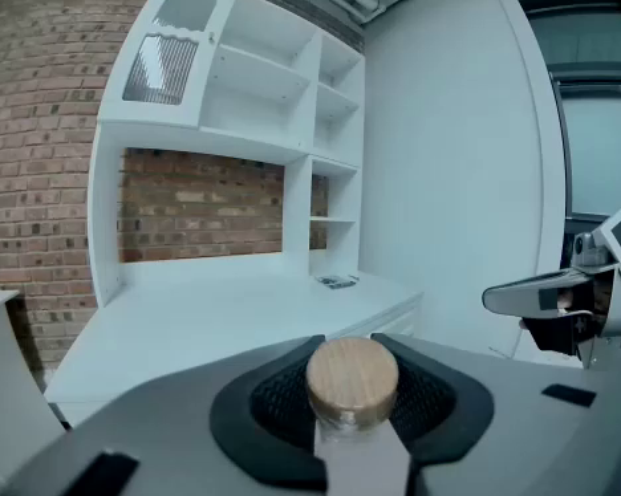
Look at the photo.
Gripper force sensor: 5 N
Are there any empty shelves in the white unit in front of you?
Yes, several are empty.
Depth reading at the spot at (425, 375) in cm? No need to be exact. Don't use digits.
six centimetres
Who's closer to the camera, the wooden cap located at (352, 381) or the spot at (515, 188)?
the wooden cap located at (352, 381)
depth from camera for the spot at (346, 215)
Use cm. No need to be exact. Don't use digits.
ninety-seven centimetres
From where this photo was taken, how far away is the spot at (453, 80) in cm? No need to be exact. Don't use digits.
fifty-seven centimetres
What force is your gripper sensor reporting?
The gripper force sensor reads 5 N.
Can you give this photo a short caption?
Gripper facing a white desk with shelves
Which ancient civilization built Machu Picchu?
The Inca
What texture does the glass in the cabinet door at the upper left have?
Vertical ribbed lines
